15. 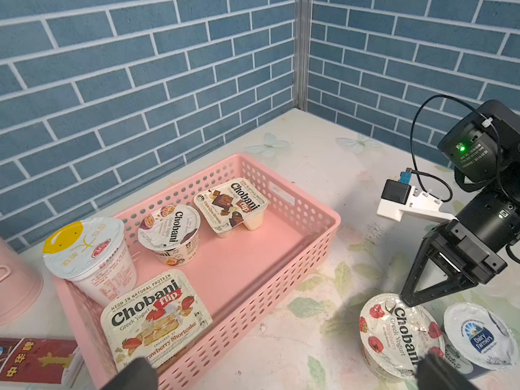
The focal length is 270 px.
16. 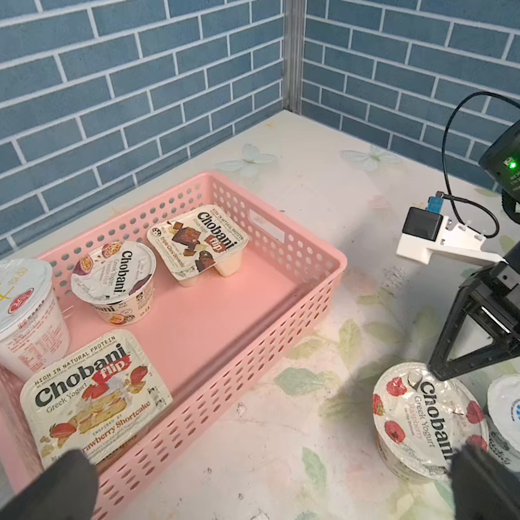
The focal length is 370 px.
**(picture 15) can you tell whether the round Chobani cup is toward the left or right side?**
Left.

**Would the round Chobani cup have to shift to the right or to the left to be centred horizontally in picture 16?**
Right.

